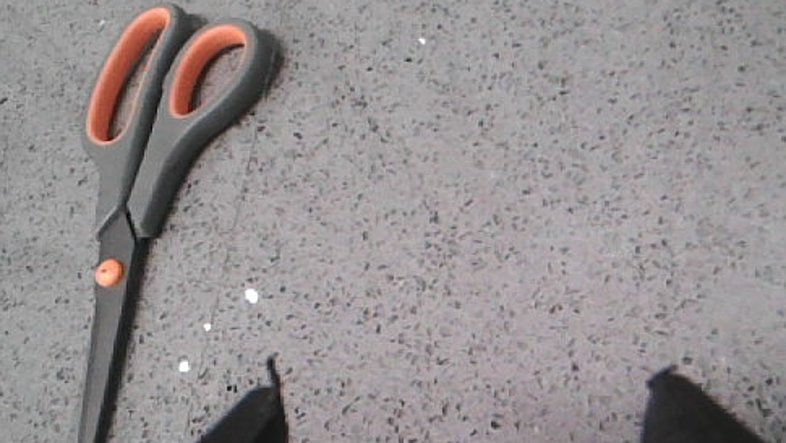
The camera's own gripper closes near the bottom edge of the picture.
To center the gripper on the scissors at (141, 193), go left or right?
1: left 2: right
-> 1
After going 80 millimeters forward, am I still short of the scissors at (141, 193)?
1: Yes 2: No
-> 1
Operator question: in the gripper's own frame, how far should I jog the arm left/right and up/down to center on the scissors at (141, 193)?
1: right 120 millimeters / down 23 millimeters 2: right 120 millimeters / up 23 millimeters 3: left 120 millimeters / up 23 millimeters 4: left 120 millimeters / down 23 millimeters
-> 4
